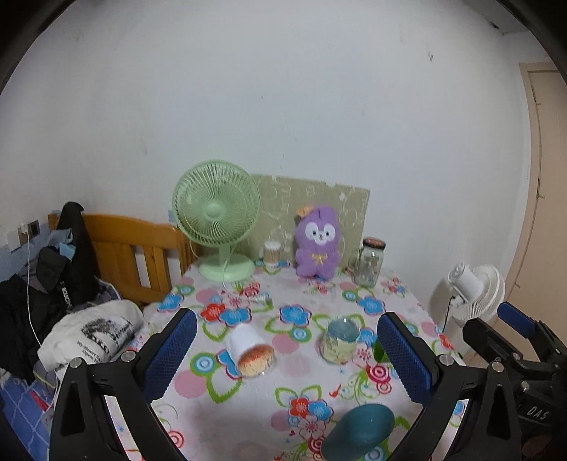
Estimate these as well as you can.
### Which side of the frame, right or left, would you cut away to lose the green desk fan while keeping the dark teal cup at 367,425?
left

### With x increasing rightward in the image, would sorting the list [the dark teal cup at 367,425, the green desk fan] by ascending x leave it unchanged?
no

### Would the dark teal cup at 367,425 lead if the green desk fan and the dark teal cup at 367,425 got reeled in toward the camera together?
yes

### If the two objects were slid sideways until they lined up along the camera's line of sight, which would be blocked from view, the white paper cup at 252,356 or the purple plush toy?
the purple plush toy

